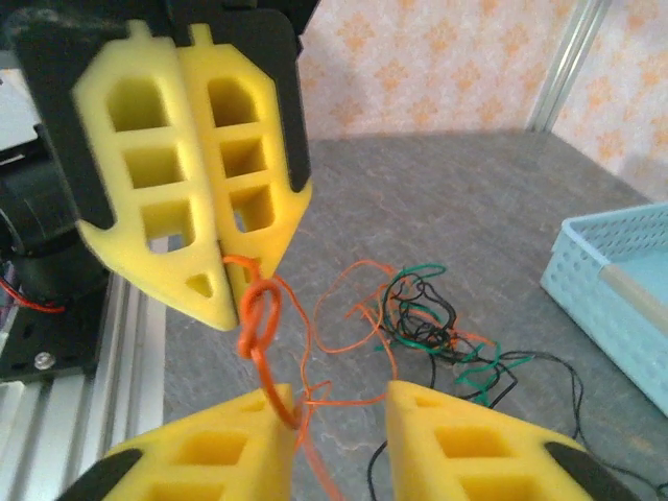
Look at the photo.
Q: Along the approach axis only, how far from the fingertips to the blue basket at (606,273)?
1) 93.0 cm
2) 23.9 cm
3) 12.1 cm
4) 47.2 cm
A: 2) 23.9 cm
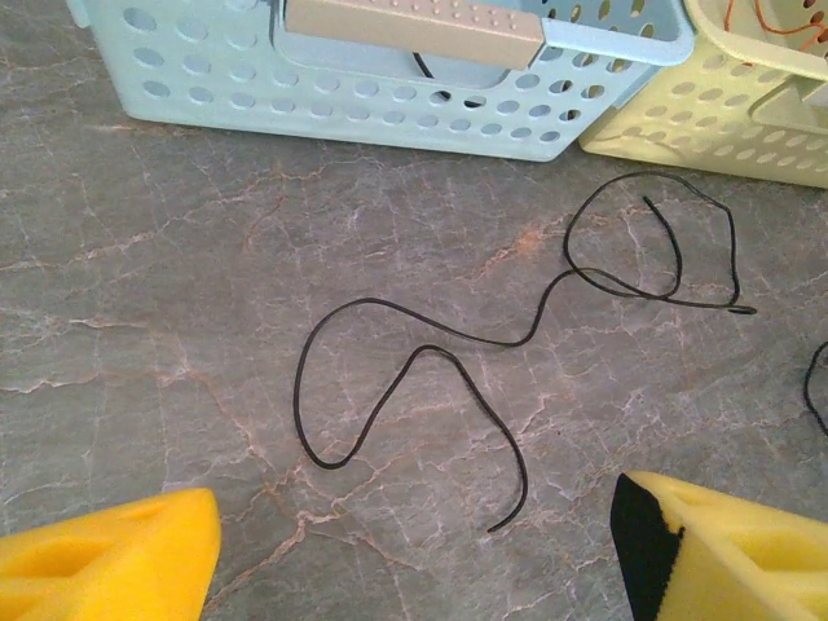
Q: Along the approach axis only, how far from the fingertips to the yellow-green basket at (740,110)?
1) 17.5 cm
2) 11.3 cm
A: 1) 17.5 cm
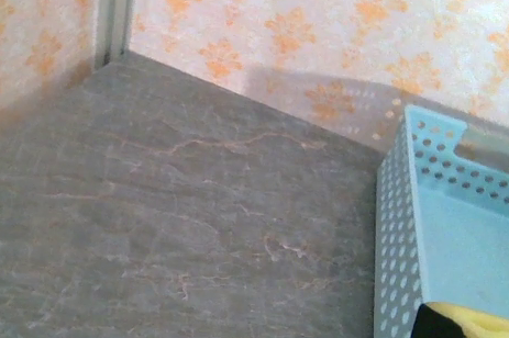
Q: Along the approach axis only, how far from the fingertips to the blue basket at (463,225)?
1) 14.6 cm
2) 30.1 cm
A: 2) 30.1 cm
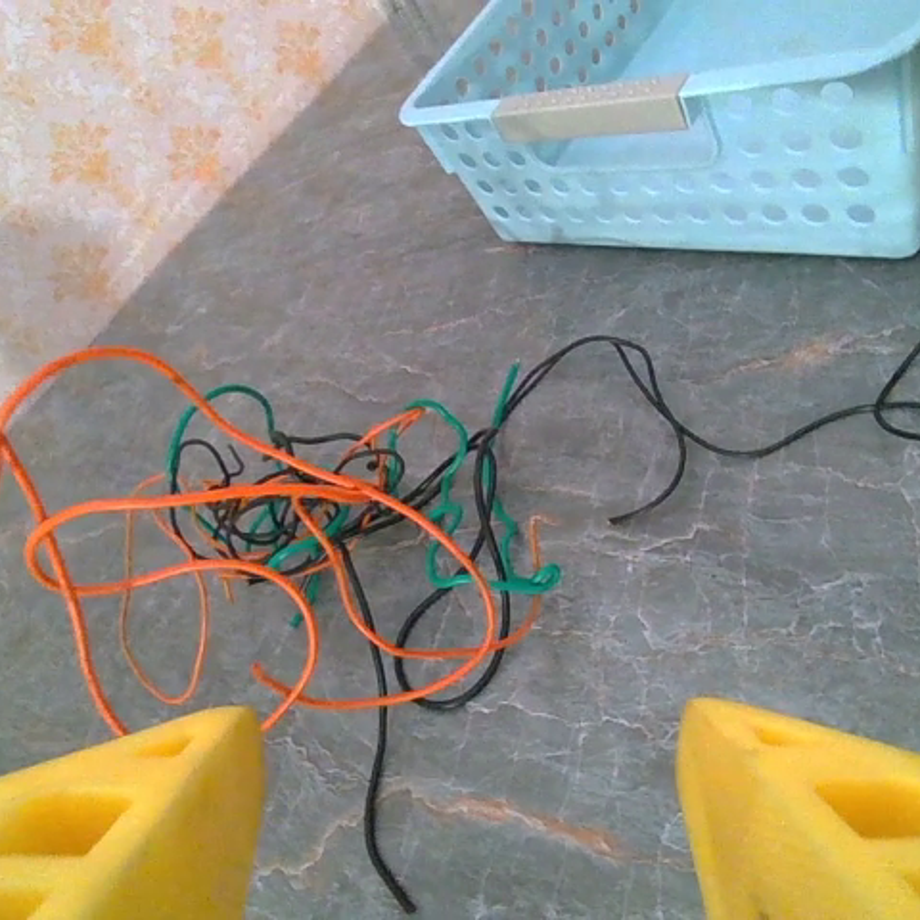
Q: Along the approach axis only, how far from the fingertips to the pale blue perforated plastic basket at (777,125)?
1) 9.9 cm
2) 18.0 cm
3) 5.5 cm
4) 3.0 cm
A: 2) 18.0 cm
